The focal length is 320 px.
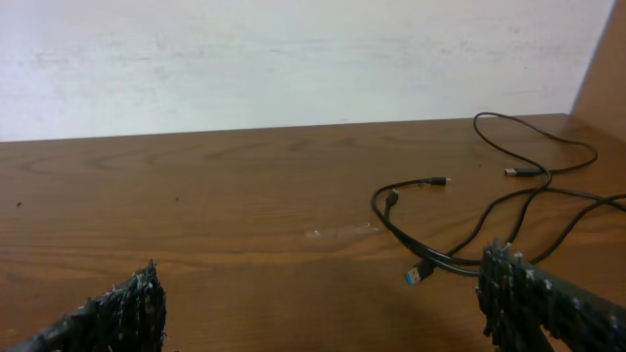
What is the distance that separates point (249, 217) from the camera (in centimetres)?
38.6

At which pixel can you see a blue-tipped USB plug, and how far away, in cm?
(421, 274), 30.0 cm

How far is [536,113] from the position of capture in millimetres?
636

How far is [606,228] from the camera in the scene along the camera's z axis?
13.83 inches

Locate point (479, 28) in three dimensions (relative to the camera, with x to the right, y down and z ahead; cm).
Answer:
(29.8, -25.6, 55.2)

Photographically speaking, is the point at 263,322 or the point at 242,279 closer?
the point at 263,322

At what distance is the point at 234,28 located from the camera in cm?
52.1

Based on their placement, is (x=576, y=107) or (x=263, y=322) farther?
(x=576, y=107)

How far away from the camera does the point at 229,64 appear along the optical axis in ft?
1.802

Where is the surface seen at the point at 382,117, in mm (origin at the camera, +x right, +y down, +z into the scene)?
(142, -110, 618)

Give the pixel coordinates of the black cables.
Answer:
(489,211)

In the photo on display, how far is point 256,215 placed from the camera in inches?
15.26

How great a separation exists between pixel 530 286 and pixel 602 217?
41.5cm

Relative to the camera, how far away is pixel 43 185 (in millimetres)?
458

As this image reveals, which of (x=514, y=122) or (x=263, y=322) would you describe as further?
(x=514, y=122)

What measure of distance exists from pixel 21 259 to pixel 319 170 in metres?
0.363

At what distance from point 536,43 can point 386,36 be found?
27.9 centimetres

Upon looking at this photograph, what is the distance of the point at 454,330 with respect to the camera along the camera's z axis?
10.03 inches

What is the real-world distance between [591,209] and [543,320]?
1.395 feet
